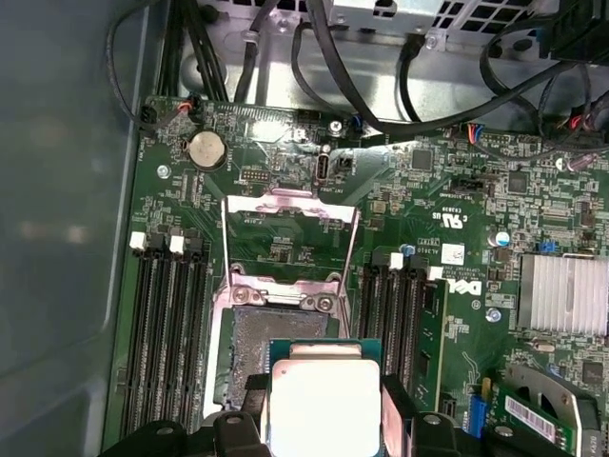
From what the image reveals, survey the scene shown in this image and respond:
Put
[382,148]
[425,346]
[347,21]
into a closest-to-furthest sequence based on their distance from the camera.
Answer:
[347,21] → [425,346] → [382,148]

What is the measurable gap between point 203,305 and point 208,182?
6.9 cm

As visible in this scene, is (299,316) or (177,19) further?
(177,19)

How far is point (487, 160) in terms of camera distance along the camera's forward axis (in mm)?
220

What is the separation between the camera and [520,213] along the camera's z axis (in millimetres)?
219

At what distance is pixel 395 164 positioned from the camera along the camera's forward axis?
0.716ft

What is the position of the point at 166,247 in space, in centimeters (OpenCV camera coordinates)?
(-7.3, 0.8, 20.0)

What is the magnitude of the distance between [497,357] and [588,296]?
60mm

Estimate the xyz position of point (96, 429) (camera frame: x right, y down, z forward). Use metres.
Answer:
(-0.111, 0.106, 0.201)

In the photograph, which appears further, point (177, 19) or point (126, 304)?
point (177, 19)

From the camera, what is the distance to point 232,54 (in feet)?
0.77

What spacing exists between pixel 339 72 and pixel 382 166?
0.07m

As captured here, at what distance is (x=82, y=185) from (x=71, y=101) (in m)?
0.04

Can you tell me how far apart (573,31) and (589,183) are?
100mm

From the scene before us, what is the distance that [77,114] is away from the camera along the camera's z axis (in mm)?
156

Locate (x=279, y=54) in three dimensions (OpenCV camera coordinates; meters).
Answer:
(-0.015, -0.111, 0.234)

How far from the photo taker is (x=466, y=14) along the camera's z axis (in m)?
0.21

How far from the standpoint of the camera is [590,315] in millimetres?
207

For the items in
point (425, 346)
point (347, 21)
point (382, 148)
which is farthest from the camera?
point (382, 148)

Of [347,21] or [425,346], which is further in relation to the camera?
[425,346]

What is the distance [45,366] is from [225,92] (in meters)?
0.17

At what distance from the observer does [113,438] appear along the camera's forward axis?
20.4 cm

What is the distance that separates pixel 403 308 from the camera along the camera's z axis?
209 mm
